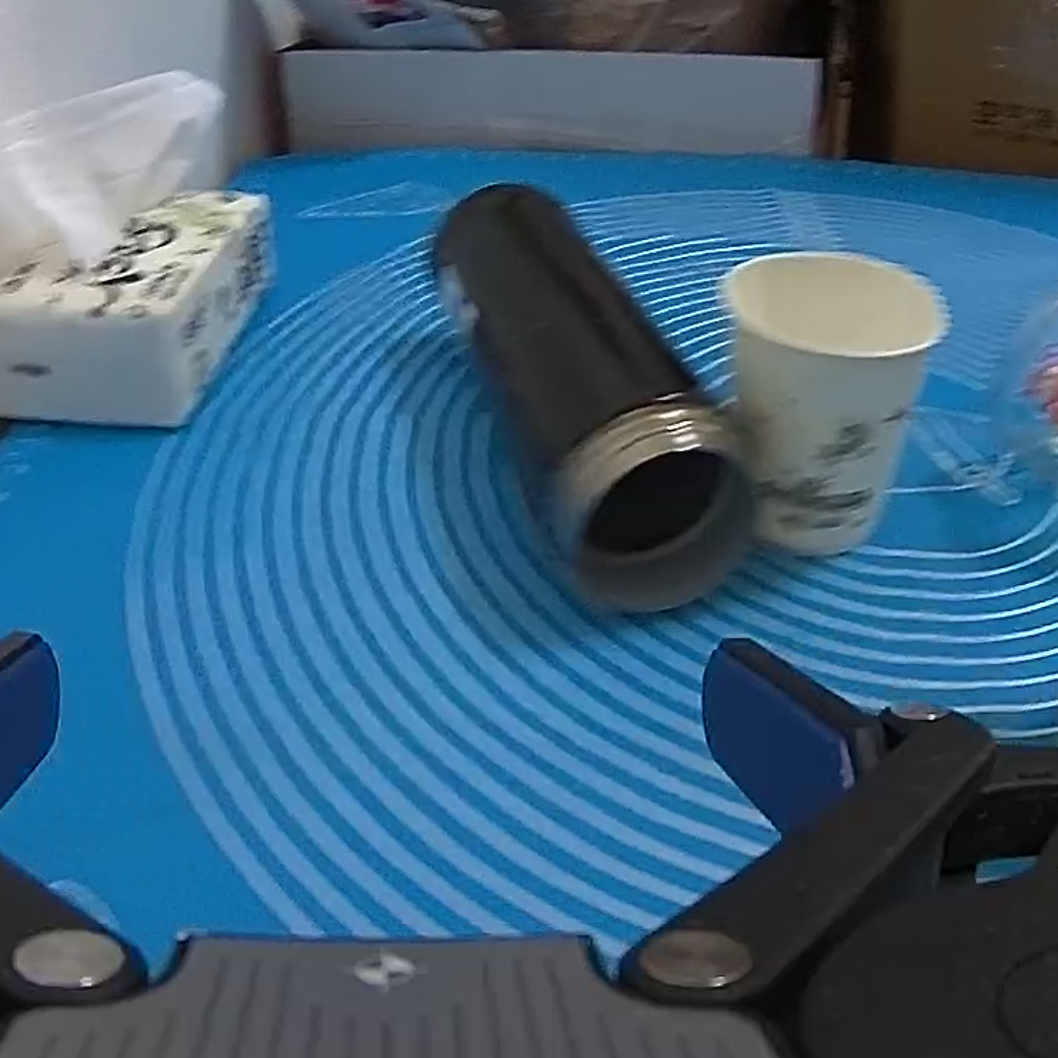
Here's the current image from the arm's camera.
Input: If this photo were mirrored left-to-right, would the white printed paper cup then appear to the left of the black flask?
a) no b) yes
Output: b)
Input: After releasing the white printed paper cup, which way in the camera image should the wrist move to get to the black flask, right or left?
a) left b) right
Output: a)
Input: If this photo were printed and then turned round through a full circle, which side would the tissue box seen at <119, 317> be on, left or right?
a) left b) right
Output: a)
